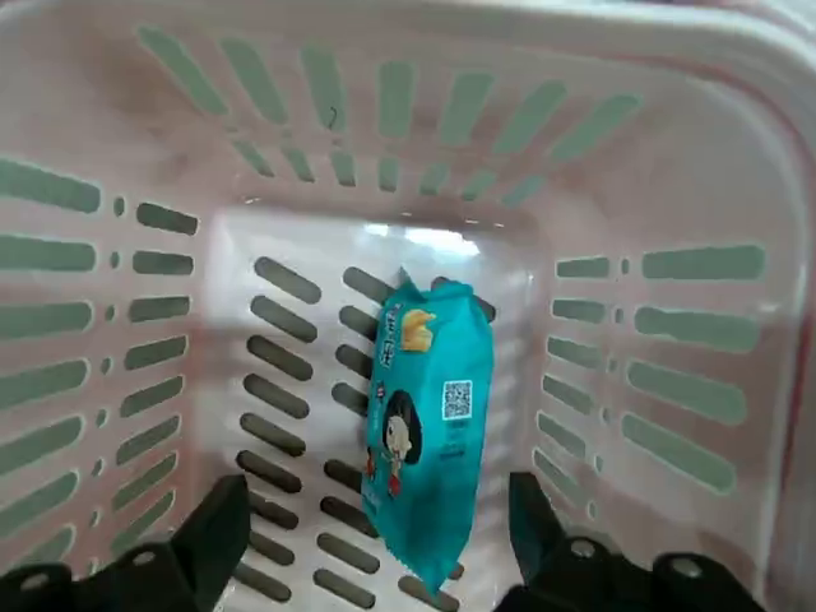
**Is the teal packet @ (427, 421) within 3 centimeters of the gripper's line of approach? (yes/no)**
yes

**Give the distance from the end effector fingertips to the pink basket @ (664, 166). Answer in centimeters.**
12.1 centimeters

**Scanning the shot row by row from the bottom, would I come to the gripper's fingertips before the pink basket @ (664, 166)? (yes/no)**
yes

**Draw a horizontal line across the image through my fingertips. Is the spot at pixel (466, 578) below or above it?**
below

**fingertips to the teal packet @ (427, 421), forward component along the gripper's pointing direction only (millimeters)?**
30 millimeters

